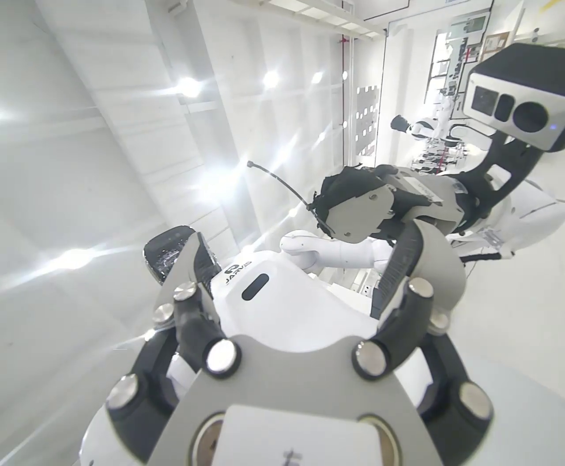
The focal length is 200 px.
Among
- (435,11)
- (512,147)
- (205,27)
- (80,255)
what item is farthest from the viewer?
(435,11)

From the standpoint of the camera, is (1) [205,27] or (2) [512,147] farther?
(1) [205,27]

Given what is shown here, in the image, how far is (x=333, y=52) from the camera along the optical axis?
6.017 metres

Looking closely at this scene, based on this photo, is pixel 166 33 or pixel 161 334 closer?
pixel 161 334

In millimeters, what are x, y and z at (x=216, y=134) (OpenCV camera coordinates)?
(-1851, -1873, 4395)

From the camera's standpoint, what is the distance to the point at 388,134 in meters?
6.494

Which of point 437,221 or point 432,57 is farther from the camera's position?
point 432,57

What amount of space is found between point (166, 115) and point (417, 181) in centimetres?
468.0

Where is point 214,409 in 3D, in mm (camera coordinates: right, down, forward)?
(-22, 49, 50)

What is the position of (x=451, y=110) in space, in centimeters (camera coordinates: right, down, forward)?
(200.9, -142.0, 260.4)

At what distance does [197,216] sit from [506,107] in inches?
197.57

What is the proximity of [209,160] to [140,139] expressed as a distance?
1.223 meters

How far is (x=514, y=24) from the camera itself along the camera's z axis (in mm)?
1558

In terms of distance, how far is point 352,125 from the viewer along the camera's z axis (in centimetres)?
698.7

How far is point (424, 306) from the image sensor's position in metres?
0.069

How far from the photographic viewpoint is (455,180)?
18.5cm

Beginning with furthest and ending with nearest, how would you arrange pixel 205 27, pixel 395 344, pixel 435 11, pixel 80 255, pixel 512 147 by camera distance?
pixel 435 11 > pixel 205 27 > pixel 80 255 > pixel 512 147 > pixel 395 344

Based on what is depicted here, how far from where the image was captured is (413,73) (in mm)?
5504

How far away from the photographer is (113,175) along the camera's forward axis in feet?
11.311

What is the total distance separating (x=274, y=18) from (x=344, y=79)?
290.6 centimetres

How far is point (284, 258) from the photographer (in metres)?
0.482

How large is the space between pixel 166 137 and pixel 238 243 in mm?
2892

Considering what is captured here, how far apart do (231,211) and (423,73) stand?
20.874 feet
